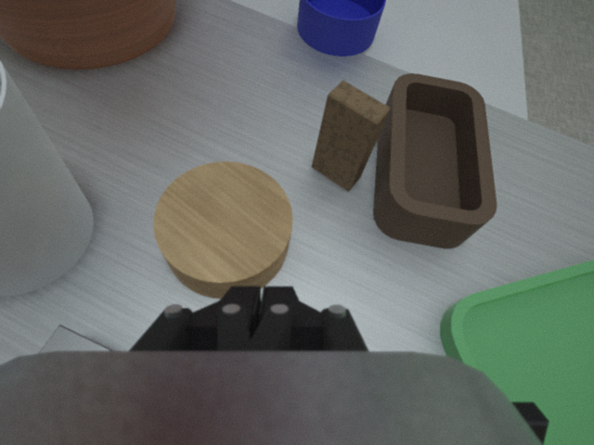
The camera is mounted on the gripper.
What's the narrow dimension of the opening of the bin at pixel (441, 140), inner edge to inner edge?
3.5cm.

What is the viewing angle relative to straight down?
28 deg.

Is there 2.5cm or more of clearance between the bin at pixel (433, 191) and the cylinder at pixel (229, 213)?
Yes.

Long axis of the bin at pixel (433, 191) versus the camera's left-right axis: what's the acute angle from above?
81 deg.

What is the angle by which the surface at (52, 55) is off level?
80 deg.

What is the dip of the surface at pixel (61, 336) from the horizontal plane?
0 deg.

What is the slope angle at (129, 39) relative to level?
80 deg.

